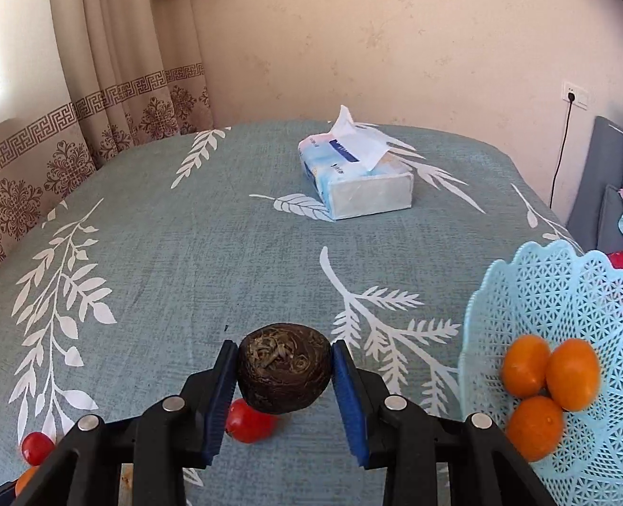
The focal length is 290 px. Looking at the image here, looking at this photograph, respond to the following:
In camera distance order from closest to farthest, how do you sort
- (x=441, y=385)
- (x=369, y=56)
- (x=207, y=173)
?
(x=441, y=385)
(x=207, y=173)
(x=369, y=56)

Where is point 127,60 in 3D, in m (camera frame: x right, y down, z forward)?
(-0.464, -0.529, 0.536)

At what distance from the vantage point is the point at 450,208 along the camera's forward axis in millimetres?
303

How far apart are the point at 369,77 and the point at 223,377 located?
109.2 cm

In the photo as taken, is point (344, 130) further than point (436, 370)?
Yes

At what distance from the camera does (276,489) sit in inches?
4.67

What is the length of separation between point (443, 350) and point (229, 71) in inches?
44.55

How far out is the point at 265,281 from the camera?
0.24m

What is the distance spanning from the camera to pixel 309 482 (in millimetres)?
122

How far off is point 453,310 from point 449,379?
2.29 inches

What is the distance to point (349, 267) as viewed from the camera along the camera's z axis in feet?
0.79

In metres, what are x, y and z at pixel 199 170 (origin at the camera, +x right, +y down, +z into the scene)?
(-0.162, -0.125, 0.400)

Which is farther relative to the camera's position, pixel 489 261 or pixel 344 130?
pixel 344 130

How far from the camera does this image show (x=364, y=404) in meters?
0.08

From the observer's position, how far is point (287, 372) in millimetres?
105

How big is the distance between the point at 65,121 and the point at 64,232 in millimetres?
291

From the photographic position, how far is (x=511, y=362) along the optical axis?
14.1 centimetres

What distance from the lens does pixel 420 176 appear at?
1.172 ft

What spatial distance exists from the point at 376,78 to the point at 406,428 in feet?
3.62

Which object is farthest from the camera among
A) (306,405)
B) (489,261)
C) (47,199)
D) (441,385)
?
(47,199)

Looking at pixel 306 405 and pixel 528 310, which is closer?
pixel 306 405

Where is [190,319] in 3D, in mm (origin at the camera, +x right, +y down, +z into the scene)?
(-93, 51, 209)

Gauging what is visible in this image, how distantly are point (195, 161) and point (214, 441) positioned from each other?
43.2 centimetres
